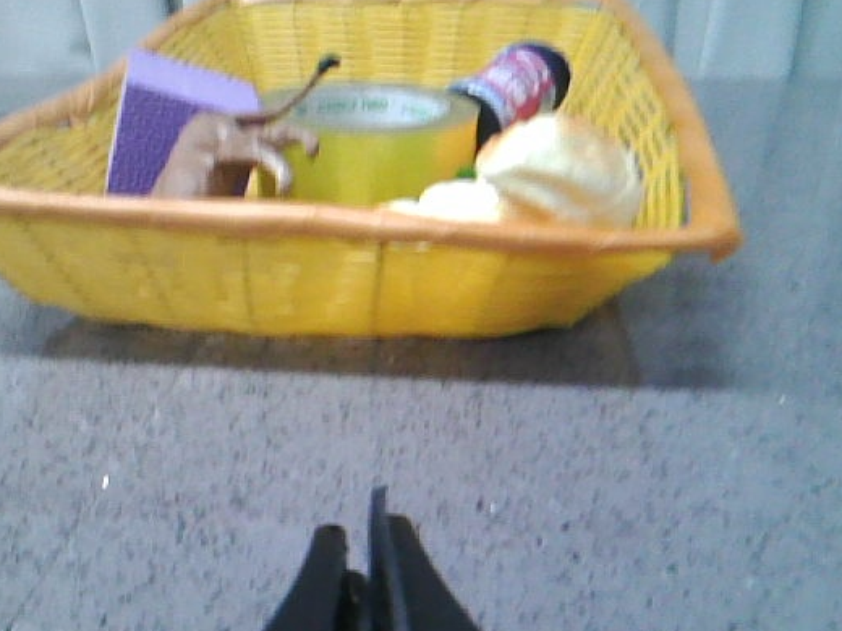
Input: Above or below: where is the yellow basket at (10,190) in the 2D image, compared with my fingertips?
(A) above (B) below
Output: (A)
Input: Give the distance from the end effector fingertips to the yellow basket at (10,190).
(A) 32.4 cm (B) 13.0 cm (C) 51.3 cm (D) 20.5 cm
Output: (D)
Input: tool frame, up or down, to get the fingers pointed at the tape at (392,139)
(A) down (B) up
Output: (B)
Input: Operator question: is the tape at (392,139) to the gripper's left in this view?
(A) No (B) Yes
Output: (A)
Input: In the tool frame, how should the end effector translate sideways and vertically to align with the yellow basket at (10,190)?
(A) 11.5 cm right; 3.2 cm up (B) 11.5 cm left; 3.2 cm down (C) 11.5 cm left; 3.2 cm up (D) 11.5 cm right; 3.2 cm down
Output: (C)
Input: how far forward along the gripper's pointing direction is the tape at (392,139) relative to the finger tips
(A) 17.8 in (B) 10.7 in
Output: (B)
